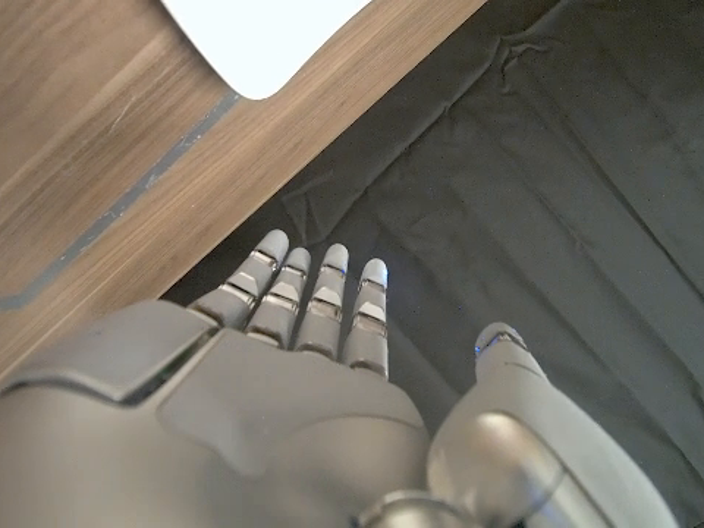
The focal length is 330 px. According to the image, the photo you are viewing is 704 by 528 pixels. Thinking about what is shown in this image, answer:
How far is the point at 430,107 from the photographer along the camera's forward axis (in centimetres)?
51.9

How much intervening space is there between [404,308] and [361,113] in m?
0.298

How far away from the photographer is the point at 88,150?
0.214m

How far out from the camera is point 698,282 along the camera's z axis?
51.2 centimetres

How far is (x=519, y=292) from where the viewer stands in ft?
1.743

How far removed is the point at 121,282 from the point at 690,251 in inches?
31.86

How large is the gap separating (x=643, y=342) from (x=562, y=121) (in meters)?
0.344

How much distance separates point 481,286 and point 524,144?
0.211 meters

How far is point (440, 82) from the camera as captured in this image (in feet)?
1.694

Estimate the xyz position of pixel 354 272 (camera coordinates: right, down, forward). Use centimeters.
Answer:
(0.3, 1.3, 54.3)

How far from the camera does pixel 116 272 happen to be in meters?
0.372

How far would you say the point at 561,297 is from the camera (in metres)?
0.528

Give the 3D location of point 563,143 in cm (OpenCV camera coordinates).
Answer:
(32.0, -16.8, 51.1)

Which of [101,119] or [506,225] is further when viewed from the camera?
[506,225]

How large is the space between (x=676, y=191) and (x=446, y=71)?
1.249 ft

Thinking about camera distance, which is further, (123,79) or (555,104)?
(555,104)

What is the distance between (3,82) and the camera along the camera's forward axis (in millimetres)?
151

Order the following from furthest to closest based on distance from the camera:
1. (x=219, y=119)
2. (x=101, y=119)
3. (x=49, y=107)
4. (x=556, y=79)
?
(x=556, y=79)
(x=219, y=119)
(x=101, y=119)
(x=49, y=107)

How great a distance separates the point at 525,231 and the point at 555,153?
0.375ft

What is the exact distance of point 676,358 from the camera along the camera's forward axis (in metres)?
0.524

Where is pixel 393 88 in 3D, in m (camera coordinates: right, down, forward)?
(0.064, -0.253, 0.522)

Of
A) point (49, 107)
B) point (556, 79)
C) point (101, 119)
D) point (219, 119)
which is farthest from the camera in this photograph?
point (556, 79)

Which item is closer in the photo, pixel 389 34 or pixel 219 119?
pixel 219 119
